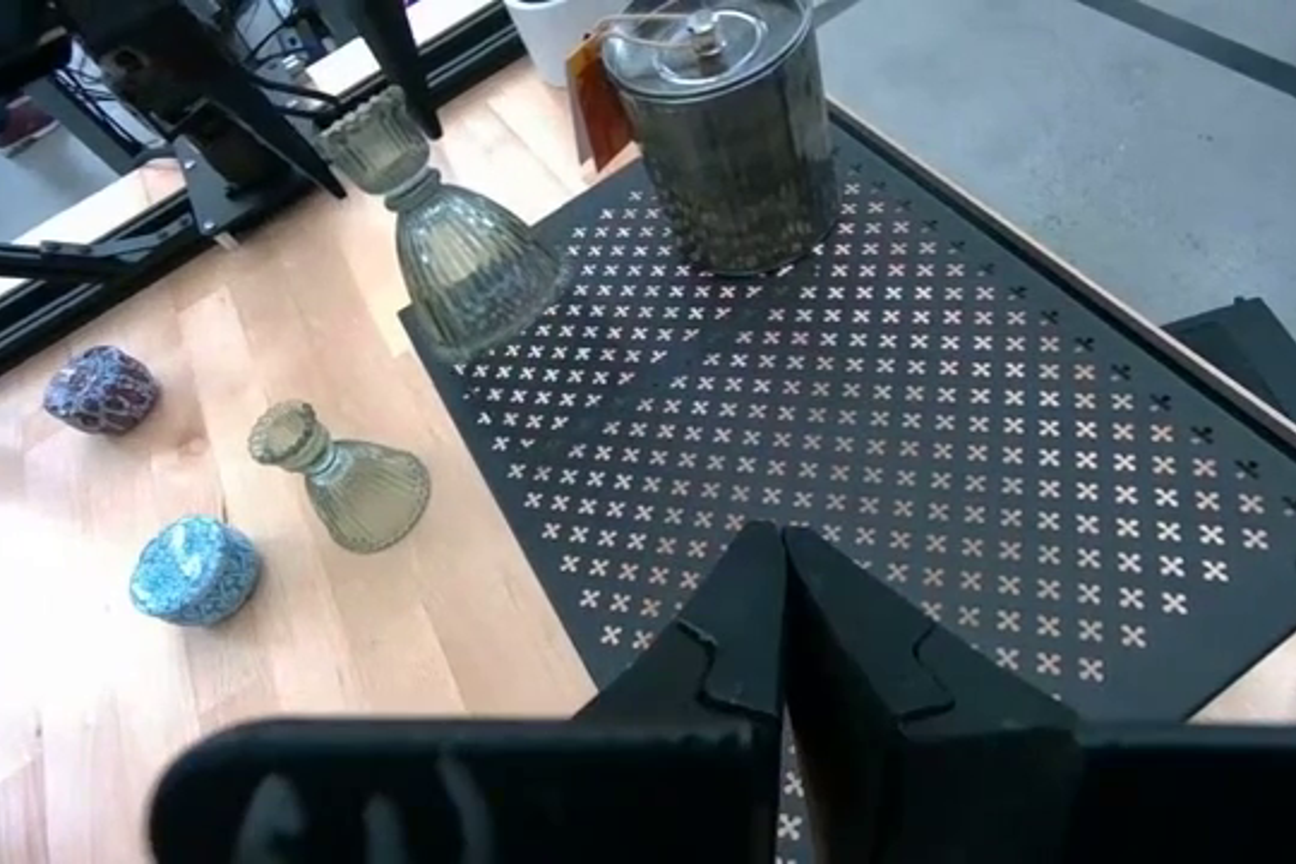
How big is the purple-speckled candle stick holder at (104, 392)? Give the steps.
Real span ≈ 6.1 cm
Opposite edges: (78, 429), (127, 355)
Span in pixels = √((127 − 78)² + (429 − 355)²) = 89 px
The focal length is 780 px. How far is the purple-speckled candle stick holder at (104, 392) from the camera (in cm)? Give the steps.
Distance from the camera = focal length × real span ÷ span in pixels = 780 × 6.1 ÷ 89 = 53.5 cm
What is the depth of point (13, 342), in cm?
64.2
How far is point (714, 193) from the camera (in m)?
0.29
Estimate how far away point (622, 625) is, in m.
0.26
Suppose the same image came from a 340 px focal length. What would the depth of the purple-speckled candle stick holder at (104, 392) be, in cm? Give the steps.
Distance from the camera = focal length × real span ÷ span in pixels = 340 × 6.1 ÷ 89 = 23.3 cm
